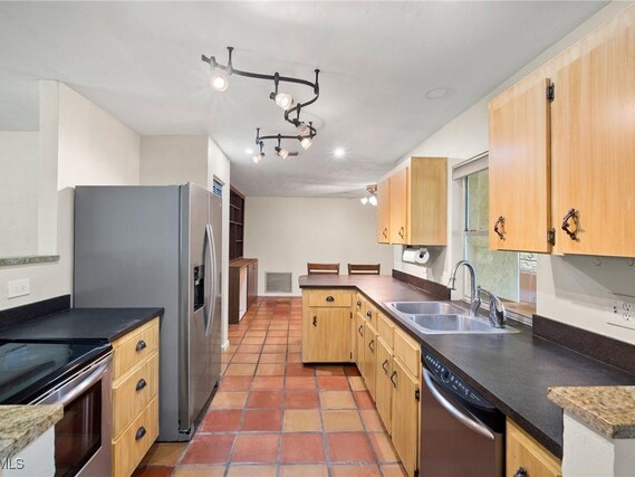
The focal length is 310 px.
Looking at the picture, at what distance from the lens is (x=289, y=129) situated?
281 cm

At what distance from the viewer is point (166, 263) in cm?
199

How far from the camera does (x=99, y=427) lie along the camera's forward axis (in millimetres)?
1332

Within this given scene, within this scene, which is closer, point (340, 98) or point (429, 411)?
point (429, 411)

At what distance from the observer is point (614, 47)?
93 cm

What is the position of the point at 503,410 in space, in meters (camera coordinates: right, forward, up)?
(0.56, 0.94, -0.51)

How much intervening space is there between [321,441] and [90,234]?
2.08 meters

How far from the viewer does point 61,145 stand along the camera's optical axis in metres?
1.94

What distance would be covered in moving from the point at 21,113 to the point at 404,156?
12.2 feet

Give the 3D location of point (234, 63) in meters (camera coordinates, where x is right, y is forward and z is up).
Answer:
(-0.47, 1.73, 1.00)

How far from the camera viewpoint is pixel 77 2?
1283mm

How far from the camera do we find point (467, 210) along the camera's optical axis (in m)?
2.62

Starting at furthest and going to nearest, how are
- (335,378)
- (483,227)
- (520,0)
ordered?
(335,378), (483,227), (520,0)

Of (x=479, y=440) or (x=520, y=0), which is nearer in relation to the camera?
(x=479, y=440)

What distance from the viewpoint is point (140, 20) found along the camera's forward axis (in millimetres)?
1386

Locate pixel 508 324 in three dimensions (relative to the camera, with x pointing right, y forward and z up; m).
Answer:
(1.12, 1.85, -0.50)

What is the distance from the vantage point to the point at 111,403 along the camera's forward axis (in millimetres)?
1424

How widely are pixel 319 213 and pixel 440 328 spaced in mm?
5425

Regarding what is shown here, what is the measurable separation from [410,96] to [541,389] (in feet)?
6.24

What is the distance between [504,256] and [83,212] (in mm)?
2876

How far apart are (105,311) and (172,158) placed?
1.65 metres

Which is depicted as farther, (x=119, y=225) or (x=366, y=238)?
(x=366, y=238)

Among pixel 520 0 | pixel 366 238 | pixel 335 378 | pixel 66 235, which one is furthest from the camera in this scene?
pixel 366 238
